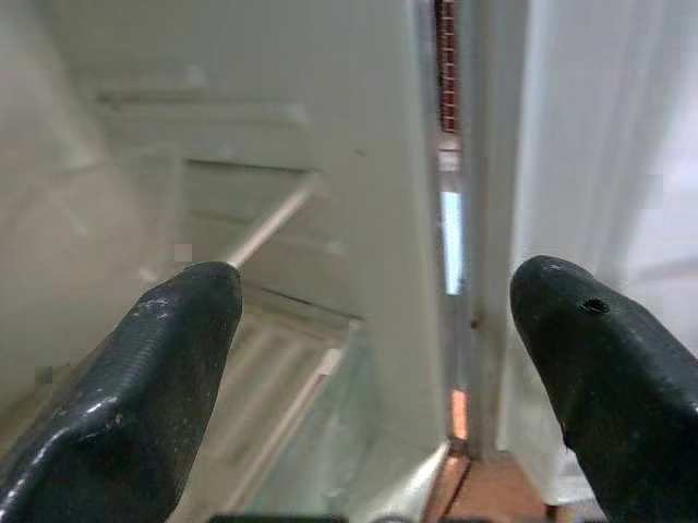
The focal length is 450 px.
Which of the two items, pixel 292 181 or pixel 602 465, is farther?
pixel 292 181

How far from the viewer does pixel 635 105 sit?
0.23 metres

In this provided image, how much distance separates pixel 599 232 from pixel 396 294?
0.631 feet

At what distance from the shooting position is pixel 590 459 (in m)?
0.07

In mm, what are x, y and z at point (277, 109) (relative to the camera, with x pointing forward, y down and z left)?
(340, -115, 57)

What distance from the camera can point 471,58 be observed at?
0.26m

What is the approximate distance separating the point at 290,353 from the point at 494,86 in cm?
30.2

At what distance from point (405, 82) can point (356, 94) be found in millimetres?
38

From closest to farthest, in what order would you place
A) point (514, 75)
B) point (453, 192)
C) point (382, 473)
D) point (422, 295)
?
point (514, 75) < point (453, 192) < point (422, 295) < point (382, 473)

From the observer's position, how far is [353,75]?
291 mm

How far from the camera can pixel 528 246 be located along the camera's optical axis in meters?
0.32

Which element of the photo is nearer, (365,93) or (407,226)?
(365,93)

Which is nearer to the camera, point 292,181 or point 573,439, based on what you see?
point 573,439

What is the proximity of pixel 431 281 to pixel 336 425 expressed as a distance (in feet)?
0.63

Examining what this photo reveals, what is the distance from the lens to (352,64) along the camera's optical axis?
287 mm

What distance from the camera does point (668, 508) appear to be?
6.1 centimetres

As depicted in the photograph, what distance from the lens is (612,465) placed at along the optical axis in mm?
69

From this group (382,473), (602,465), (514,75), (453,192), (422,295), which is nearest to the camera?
(602,465)

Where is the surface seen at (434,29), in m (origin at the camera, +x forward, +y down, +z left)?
(0.253, -0.132, -0.047)

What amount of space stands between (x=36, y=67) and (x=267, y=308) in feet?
1.01

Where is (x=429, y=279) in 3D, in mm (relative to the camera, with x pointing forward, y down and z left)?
(393, 17, -68)

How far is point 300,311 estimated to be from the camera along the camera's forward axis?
48.2cm

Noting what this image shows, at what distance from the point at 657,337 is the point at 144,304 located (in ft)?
0.26
